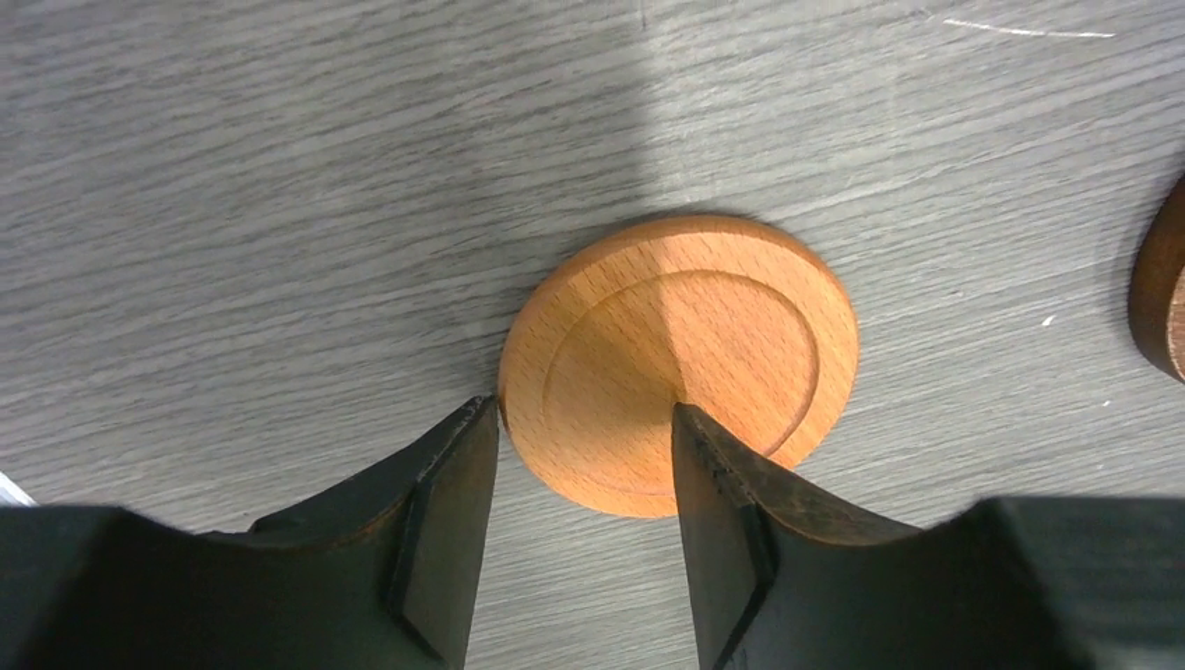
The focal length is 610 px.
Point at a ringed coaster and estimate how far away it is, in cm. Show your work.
Pixel: (693, 313)
Edge pixels: (507, 428), (845, 294)
Apparent size = √((845 - 507)² + (428 - 294)²) = 364 px
True size ≈ 8.6 cm
Distance = focal length × true size / apparent size = 610 × 8.6 / 364 = 14.4 cm
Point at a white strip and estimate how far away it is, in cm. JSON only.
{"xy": [1038, 34], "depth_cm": 11.9}
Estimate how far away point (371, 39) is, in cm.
10.7
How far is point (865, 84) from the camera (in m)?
0.121
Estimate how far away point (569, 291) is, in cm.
13.2
